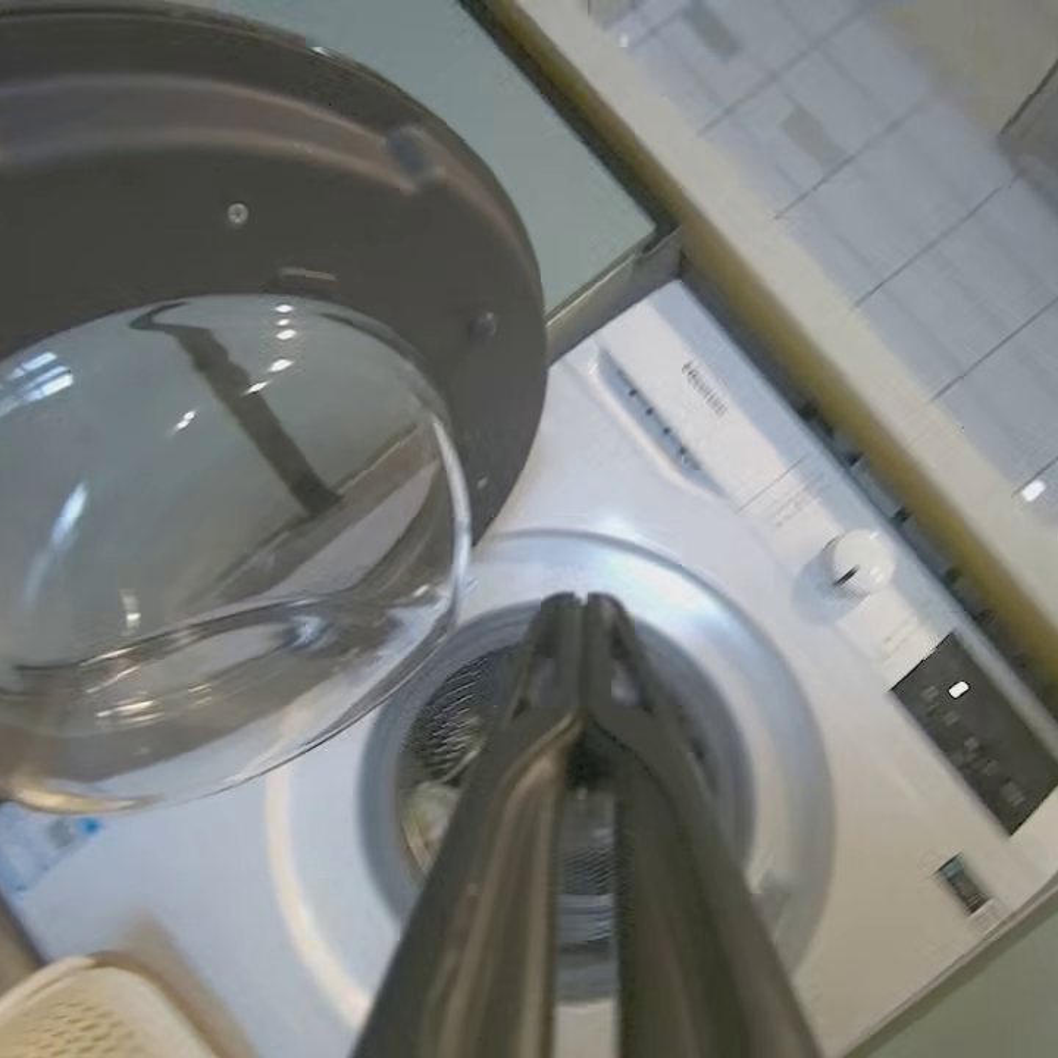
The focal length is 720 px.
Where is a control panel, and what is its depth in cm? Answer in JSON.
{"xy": [976, 728], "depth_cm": 56.8}
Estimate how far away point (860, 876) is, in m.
0.561
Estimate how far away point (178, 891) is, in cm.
60.4
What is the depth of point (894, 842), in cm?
56.0
